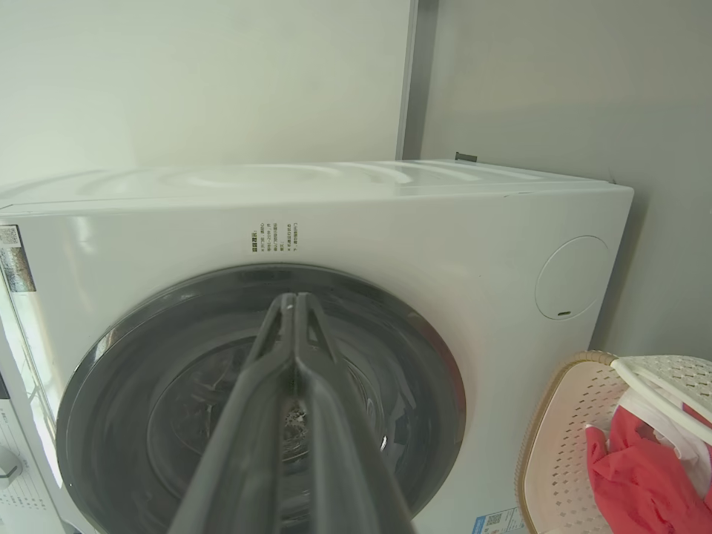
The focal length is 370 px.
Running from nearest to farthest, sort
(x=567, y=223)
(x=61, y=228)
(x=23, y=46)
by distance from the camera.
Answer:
(x=61, y=228)
(x=567, y=223)
(x=23, y=46)

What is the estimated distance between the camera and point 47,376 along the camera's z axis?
1.179 feet

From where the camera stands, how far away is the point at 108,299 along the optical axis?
1.148ft

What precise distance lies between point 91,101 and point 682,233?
106.8 centimetres

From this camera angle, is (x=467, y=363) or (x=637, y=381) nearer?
(x=637, y=381)

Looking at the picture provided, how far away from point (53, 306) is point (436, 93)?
0.966 meters

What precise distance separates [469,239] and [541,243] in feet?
0.311

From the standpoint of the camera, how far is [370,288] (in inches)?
15.94

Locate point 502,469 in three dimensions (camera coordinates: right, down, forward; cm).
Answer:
(23.2, 32.1, 58.2)

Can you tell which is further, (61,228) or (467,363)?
(467,363)

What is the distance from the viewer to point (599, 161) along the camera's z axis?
1.841ft

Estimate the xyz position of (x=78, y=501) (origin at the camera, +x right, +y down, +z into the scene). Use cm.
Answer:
(-33.7, 28.6, 38.1)

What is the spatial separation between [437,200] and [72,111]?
849 mm

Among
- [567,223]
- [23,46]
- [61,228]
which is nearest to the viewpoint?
[61,228]

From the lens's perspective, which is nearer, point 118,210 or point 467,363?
point 118,210

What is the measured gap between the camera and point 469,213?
0.432 metres

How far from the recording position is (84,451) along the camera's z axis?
0.371m

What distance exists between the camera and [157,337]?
0.367 metres

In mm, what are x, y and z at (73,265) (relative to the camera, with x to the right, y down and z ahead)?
(-280, -2, 332)

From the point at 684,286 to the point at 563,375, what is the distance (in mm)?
171

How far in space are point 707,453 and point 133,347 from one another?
58.0cm

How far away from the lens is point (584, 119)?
586mm

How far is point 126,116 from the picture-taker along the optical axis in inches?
31.62
